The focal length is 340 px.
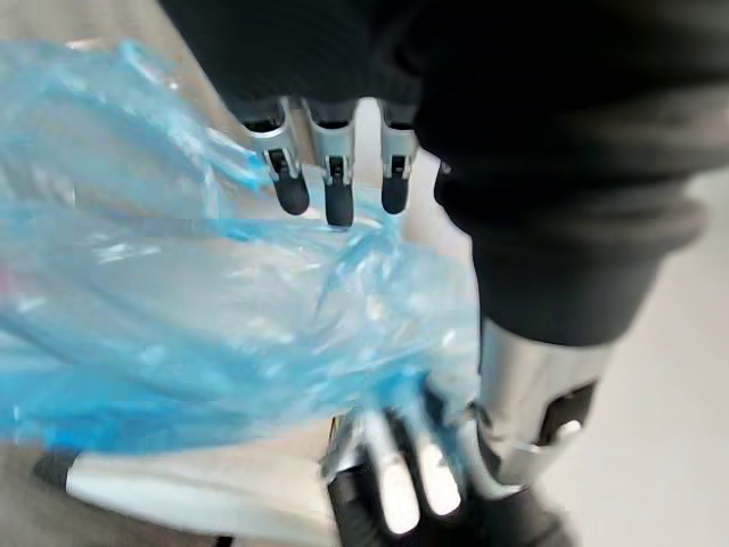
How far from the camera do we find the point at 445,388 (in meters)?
0.147

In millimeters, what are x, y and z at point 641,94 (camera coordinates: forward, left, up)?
(39, -30, 21)

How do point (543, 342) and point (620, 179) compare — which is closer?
point (620, 179)

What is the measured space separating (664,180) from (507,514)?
0.404ft

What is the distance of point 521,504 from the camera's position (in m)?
0.123

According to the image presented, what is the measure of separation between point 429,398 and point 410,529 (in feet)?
0.155

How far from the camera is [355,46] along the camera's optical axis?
47 mm

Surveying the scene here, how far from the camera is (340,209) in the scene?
177 millimetres

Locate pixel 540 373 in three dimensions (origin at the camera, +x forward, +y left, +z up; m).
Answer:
(0.091, -0.044, -0.024)

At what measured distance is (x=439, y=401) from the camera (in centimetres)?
14.4

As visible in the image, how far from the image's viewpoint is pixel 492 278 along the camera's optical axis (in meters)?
0.075

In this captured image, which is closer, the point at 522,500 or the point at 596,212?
the point at 596,212

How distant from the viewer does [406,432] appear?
145mm

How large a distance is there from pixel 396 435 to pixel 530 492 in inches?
2.12

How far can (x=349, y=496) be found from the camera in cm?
13.9

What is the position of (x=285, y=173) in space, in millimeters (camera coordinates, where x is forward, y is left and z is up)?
(117, 31, 37)

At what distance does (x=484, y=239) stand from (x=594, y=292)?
29 mm

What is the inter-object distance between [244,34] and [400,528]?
15.0 cm

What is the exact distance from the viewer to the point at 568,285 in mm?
68

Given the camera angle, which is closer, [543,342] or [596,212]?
[596,212]

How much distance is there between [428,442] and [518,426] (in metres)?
0.044

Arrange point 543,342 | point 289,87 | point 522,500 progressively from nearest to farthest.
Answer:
point 289,87
point 543,342
point 522,500

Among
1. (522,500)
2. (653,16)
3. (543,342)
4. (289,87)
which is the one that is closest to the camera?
(653,16)
